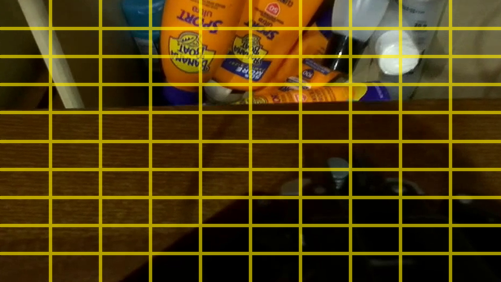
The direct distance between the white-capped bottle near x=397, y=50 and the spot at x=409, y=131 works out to 11 cm.
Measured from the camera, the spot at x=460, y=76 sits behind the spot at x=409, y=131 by 12 cm.
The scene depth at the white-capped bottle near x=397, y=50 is 29 cm.
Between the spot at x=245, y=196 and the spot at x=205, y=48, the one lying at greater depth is the spot at x=205, y=48.
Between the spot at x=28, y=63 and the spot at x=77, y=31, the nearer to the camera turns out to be the spot at x=77, y=31.
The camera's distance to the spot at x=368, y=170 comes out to 14 cm.
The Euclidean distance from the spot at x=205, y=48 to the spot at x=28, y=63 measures 15 cm.
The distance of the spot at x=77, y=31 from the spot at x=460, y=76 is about 28 cm.
